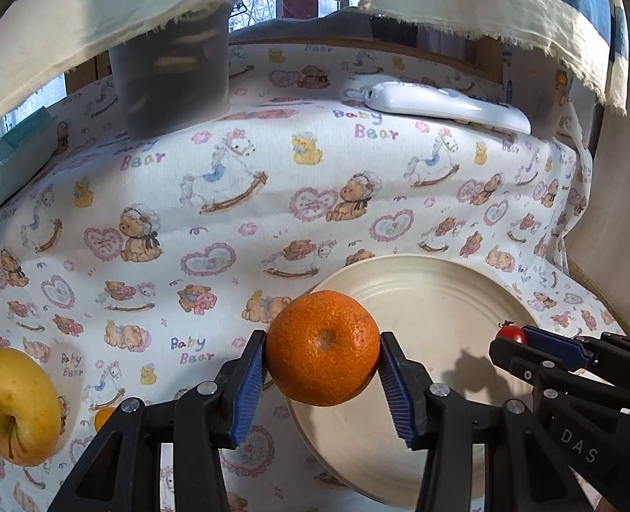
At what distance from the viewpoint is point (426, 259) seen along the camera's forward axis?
8.61 inches

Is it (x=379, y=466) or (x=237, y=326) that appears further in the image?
(x=237, y=326)

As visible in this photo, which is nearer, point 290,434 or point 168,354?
point 290,434

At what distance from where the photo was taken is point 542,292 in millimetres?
257

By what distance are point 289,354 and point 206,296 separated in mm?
121

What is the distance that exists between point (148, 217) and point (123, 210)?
0.016 metres

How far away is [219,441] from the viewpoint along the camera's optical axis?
0.059 meters

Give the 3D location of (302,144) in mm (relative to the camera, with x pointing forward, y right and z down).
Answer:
(135, -7, -59)

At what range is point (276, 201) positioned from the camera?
0.486 ft

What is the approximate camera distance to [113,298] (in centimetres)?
15.3

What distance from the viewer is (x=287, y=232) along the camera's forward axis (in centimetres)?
16.8

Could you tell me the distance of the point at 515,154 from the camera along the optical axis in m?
0.174

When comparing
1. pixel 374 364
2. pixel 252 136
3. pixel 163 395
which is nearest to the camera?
pixel 374 364

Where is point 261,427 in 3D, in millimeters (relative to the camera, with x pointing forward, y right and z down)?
(139, -34, 104)

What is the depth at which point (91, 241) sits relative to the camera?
0.404 ft

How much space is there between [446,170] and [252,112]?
0.135 m

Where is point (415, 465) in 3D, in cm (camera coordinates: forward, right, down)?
(11.1, 5.7, 11.8)

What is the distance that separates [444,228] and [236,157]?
0.181 m

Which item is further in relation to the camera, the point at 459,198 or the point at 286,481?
the point at 459,198

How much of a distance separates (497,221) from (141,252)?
315 mm

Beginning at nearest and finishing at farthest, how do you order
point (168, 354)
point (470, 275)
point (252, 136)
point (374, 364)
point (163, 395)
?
point (374, 364) → point (252, 136) → point (163, 395) → point (168, 354) → point (470, 275)

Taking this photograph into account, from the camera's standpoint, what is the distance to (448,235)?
229mm

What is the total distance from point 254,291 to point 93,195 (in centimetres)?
13.6
